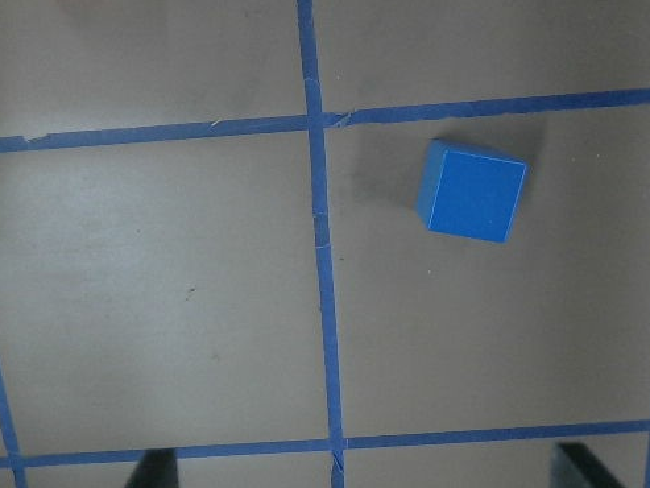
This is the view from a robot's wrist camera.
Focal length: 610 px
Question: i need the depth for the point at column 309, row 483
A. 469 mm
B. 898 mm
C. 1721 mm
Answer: A.

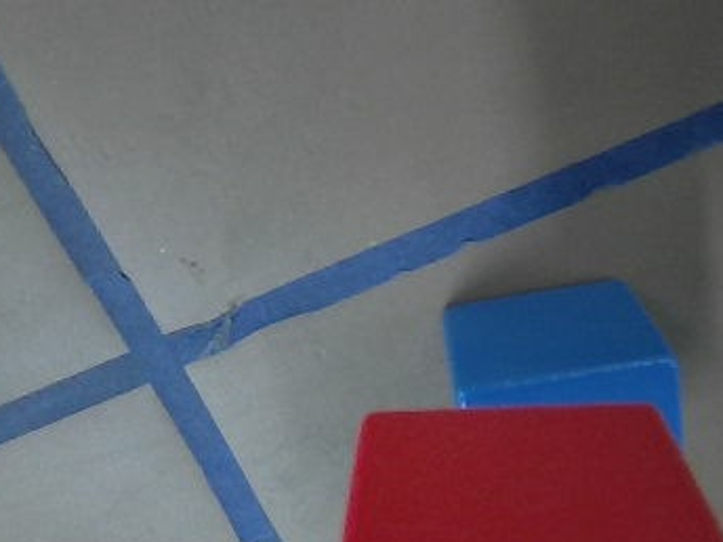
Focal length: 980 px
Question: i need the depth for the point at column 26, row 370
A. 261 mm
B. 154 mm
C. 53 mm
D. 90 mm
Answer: A.

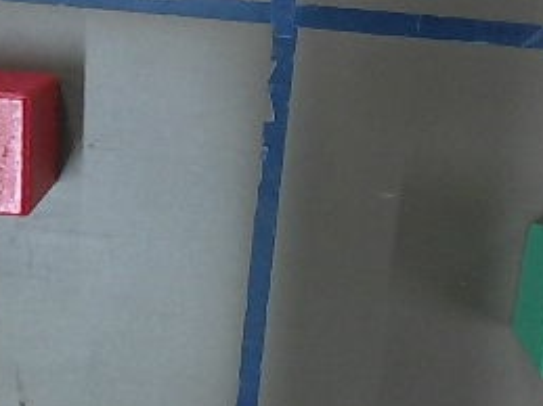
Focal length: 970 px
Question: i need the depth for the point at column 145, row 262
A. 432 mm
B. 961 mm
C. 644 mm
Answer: A.

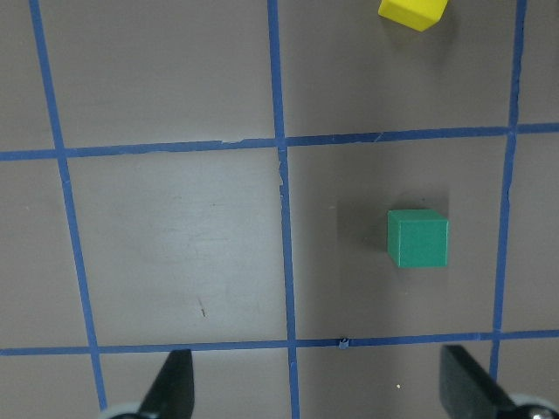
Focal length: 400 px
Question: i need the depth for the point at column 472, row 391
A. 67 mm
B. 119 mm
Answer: B.

